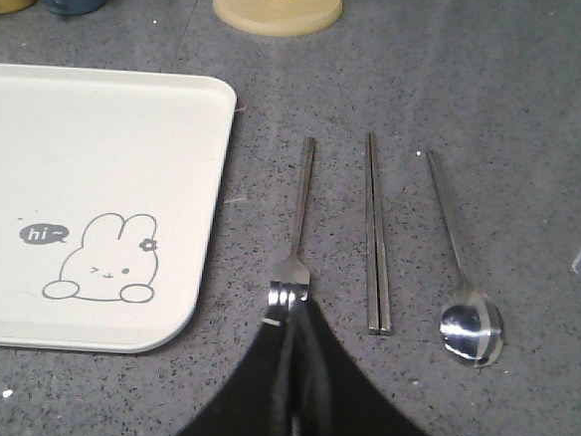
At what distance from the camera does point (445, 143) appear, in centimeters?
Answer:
41.0 cm
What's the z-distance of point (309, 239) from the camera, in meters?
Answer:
0.339 m
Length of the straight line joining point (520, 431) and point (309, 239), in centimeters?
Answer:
16.3 cm
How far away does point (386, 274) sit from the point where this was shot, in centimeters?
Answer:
32.0 cm
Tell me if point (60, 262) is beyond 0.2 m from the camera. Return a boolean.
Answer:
true
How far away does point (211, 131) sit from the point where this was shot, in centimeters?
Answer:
40.6 cm
